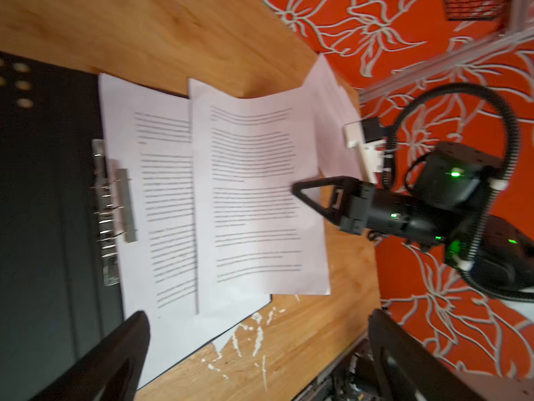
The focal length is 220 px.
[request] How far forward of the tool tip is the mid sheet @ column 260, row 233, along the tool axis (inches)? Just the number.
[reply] 9.4
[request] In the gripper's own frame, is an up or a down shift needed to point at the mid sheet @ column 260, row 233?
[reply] down
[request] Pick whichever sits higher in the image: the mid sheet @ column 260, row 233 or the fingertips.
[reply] the mid sheet @ column 260, row 233
